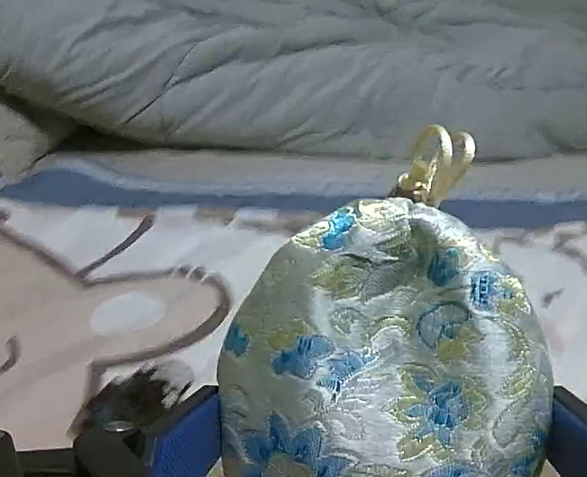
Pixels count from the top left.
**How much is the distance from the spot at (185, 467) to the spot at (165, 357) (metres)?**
0.356 m

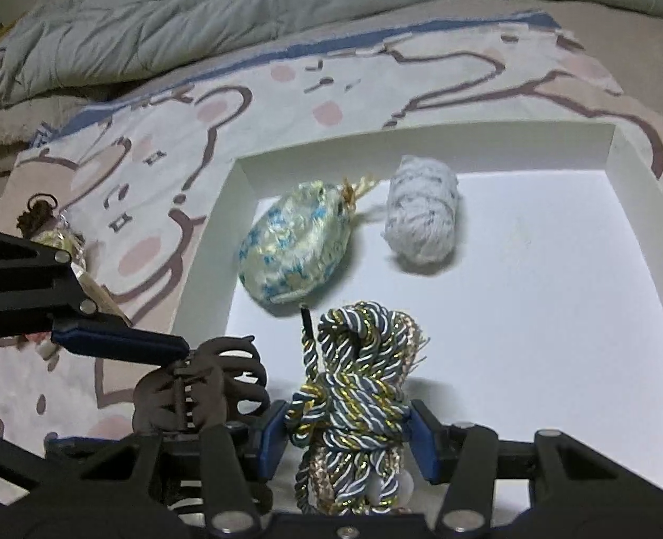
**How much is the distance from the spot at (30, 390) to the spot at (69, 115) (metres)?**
0.623 m

